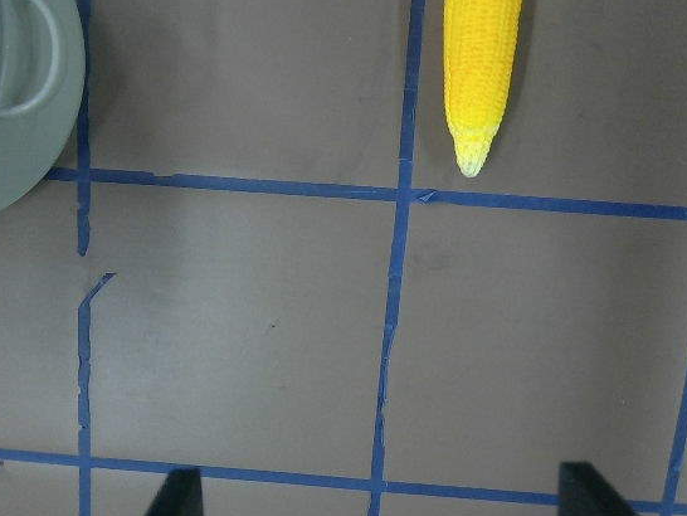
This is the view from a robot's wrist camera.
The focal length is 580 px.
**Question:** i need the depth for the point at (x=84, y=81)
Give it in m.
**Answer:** 0.428

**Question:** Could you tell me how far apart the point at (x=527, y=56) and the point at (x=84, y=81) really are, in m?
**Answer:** 0.321

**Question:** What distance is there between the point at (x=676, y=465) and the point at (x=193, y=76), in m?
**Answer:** 0.482

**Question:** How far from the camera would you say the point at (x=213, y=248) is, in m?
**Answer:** 0.448

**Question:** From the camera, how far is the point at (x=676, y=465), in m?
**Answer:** 0.468

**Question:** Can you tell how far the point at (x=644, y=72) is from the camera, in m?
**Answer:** 0.419

